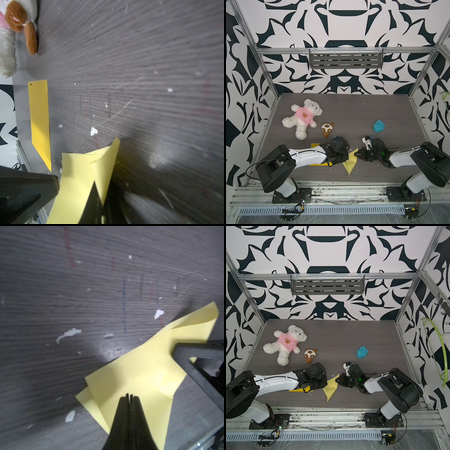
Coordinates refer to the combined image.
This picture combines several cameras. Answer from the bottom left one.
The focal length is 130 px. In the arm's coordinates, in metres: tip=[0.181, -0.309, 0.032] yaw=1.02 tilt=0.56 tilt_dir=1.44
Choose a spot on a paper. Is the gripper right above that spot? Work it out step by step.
Paper: at (138, 373)
Going straight down, the gripper lands at: (117, 391)
Error right in the image ≈ 0.021 m
Error up in the image ≈ 0.011 m
Image right, in the arm's axes = (cos(yaw), sin(yaw)) = (cos(1.02), sin(1.02)) = (0.523, 0.852)
Image up, in the arm's axes = (-sin(yaw), cos(yaw)) = (-0.852, 0.523)
Move = error right × image right + error up × image up = 0.021 × (0.523, 0.852) + 0.011 × (-0.852, 0.523) = (0.002, 0.024) m
Goal = tip + move = (0.181, -0.309) + (0.002, 0.024) = (0.183, -0.285) m
Length of the move = √(0.002² + 0.024²) = 0.024 m
Lined up (within 0.02 m)? 0.024 ≥ 0.02, so no
